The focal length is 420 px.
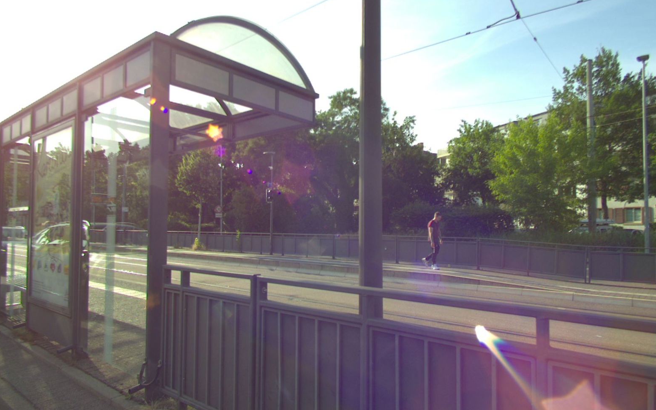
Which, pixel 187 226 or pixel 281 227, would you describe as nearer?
pixel 281 227

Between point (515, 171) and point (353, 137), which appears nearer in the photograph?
point (353, 137)

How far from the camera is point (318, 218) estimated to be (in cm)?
3252

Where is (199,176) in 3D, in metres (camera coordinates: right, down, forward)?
(-6.43, -1.39, 20.78)

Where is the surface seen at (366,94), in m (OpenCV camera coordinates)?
(0.17, -0.48, 1.89)

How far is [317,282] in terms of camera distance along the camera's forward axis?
11763 mm

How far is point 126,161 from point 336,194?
27.6m

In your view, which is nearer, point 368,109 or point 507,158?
point 368,109

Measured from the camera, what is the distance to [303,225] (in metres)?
32.2

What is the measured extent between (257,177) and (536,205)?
68.1ft

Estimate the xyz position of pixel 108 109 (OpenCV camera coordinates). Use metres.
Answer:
(-1.84, -0.78, 3.46)

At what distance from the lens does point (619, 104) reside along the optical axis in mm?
35667

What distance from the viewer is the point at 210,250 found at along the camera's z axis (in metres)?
21.6

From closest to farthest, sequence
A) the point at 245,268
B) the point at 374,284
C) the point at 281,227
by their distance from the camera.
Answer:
the point at 374,284 < the point at 245,268 < the point at 281,227

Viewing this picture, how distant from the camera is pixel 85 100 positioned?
12.2 feet

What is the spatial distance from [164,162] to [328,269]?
10.7 metres

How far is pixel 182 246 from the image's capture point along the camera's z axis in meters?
23.6

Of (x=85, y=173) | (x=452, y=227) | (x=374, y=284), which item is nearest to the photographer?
(x=85, y=173)

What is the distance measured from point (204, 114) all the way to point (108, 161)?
168cm

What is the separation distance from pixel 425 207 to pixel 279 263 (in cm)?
1519

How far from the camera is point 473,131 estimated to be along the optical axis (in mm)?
33160

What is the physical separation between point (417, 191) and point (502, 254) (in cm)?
1900

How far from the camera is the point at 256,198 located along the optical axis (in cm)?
3195
